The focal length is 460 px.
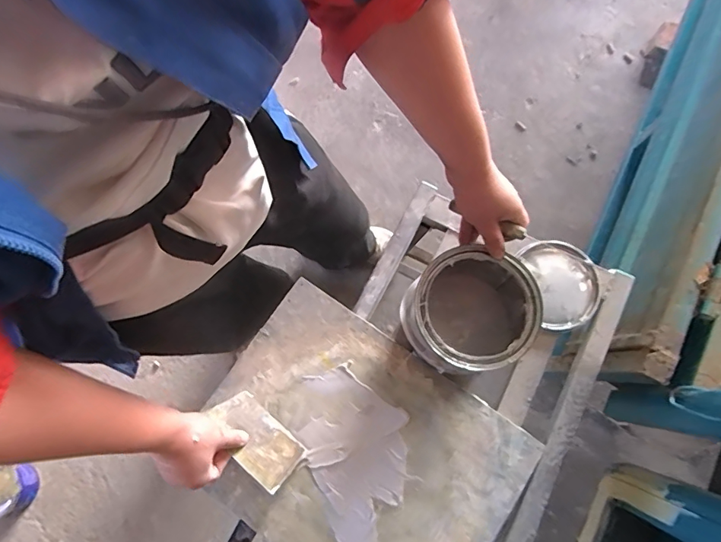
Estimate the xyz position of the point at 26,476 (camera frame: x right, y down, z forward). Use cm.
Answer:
(-92.8, 57.1, 128.3)

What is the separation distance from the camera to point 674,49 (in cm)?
151.9

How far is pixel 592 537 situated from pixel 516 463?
0.37 metres

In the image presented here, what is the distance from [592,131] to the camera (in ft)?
5.24

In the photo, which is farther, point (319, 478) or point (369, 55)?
point (319, 478)

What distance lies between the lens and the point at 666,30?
1.70 metres

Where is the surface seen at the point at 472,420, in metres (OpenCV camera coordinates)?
(0.164, 0.219, 0.677)

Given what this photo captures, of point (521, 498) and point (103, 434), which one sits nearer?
point (103, 434)

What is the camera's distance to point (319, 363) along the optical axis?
697 millimetres

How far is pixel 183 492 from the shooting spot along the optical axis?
52.09 inches

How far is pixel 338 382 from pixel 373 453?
0.11m

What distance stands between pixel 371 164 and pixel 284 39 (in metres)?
1.27

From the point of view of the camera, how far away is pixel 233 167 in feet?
1.39

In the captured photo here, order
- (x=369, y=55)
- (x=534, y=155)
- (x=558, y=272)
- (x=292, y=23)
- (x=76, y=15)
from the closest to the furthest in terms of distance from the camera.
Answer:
1. (x=76, y=15)
2. (x=292, y=23)
3. (x=369, y=55)
4. (x=558, y=272)
5. (x=534, y=155)

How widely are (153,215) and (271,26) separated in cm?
17.2

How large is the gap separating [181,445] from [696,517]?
2.337ft

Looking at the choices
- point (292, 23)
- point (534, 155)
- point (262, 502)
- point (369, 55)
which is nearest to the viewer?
point (292, 23)

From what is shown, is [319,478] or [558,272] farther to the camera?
[558,272]

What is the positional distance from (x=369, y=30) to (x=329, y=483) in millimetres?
571

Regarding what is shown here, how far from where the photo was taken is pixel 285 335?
2.324 feet

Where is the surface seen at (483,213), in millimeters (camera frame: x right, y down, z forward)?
(145, -68, 545)

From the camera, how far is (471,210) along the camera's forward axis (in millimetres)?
549

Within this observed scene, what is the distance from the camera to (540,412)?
4.514ft
